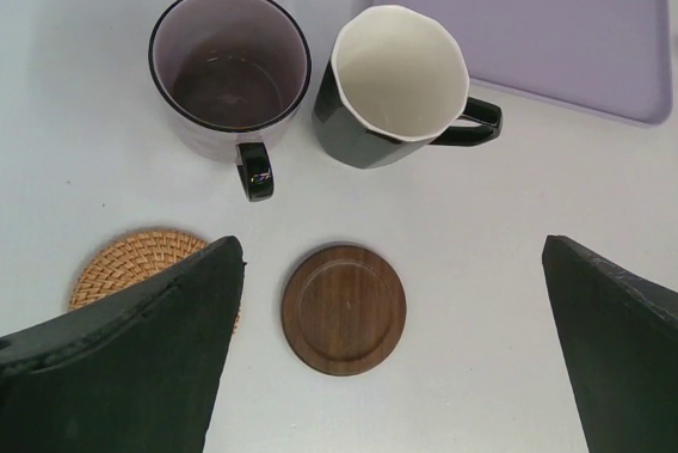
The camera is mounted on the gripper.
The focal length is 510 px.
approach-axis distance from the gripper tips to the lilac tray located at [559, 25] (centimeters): 34
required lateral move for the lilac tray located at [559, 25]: right
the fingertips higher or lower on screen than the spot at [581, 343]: higher
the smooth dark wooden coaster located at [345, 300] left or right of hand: left
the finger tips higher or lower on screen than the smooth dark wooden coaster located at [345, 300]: higher
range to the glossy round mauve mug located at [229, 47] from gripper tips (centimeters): 26
